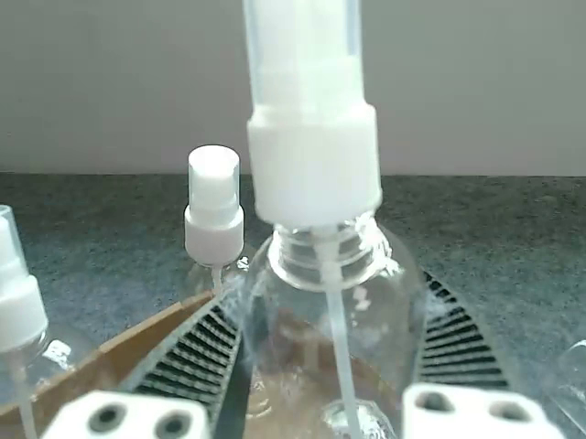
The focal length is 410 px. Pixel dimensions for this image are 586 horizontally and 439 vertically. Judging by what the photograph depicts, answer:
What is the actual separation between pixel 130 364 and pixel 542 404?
0.697 ft

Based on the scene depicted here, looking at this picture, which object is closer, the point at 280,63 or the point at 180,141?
the point at 280,63

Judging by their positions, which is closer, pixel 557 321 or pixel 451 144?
pixel 557 321

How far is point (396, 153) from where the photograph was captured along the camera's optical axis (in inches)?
15.25

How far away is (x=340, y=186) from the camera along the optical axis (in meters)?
0.071

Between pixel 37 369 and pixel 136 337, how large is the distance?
80mm

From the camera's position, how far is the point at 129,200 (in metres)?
0.401

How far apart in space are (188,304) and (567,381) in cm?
20.0

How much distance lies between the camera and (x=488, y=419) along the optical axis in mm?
62

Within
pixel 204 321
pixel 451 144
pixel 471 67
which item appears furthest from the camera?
pixel 451 144

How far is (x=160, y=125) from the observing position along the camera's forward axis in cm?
40.3

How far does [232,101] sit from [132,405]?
1.111 ft

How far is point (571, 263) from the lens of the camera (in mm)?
286

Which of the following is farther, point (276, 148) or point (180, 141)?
point (180, 141)

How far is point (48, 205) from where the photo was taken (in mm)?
410

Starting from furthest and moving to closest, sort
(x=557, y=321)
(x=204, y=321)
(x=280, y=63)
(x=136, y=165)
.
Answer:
(x=136, y=165) → (x=557, y=321) → (x=204, y=321) → (x=280, y=63)

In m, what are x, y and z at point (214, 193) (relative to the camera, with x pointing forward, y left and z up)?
(0.143, 0.027, 0.009)

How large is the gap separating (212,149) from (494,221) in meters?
0.264

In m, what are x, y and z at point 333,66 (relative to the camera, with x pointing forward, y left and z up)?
(0.067, -0.007, 0.025)

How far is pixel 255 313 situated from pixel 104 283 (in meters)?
0.259

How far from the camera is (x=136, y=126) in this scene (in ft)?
1.334

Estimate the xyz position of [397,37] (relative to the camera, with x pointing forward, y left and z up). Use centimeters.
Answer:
(33.0, -8.4, 14.3)

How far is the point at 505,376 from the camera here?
75 mm
